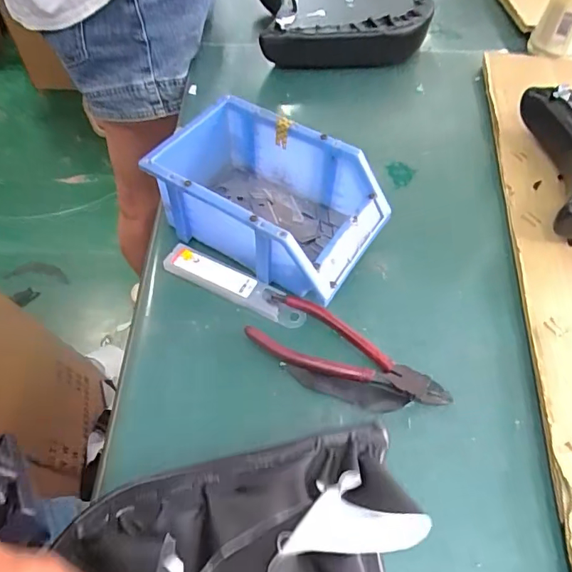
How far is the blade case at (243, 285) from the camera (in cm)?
39.7
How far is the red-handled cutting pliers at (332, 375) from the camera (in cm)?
36.3
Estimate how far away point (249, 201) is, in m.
0.377
